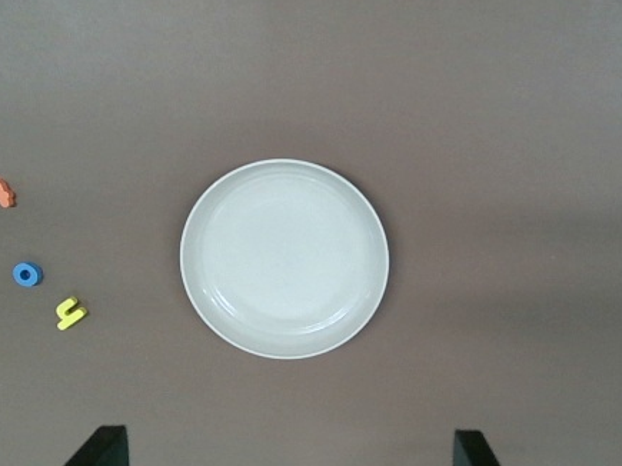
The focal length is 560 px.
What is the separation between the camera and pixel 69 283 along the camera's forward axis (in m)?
0.576

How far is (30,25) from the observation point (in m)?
0.514

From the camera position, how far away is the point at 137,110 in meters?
0.526

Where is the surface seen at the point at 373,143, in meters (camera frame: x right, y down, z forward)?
(0.059, -0.083, 0.516)

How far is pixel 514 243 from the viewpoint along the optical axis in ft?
1.732

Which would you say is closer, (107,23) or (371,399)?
(107,23)

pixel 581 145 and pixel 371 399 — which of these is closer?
pixel 581 145

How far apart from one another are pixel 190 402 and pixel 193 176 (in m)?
0.246

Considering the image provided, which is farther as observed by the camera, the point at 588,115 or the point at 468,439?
the point at 588,115

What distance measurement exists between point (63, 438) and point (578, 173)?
610 millimetres

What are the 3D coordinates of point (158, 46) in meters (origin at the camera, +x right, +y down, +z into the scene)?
(-0.139, -0.170, 0.510)

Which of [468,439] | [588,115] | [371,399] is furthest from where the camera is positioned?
[371,399]

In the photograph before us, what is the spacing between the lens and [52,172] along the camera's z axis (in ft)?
1.797

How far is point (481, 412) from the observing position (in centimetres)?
57.4

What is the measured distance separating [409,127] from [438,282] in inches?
6.06

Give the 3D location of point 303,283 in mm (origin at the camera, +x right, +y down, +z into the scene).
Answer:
(-7, 51, 552)

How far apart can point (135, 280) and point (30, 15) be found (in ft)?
0.869

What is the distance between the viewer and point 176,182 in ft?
1.772

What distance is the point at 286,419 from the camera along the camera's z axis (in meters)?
0.595

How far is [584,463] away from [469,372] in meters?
0.168

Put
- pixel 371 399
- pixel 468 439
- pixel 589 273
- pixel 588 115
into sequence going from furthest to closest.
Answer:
pixel 371 399, pixel 589 273, pixel 588 115, pixel 468 439

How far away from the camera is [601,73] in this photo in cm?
48.4

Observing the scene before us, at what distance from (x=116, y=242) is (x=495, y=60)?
401mm
